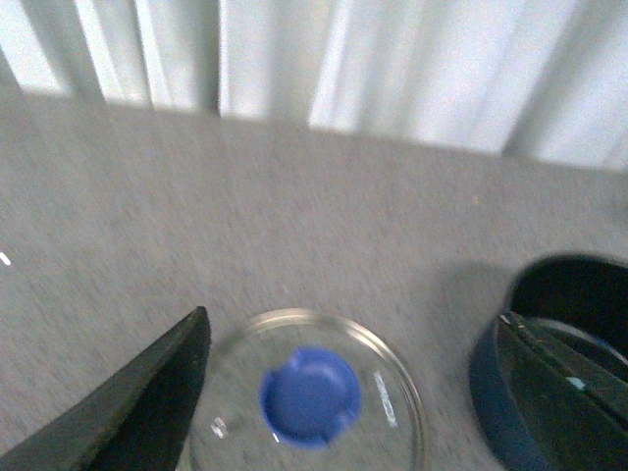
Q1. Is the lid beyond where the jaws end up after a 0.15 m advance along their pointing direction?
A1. no

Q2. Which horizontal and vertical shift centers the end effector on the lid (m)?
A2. left: 0.007 m and down: 0.129 m

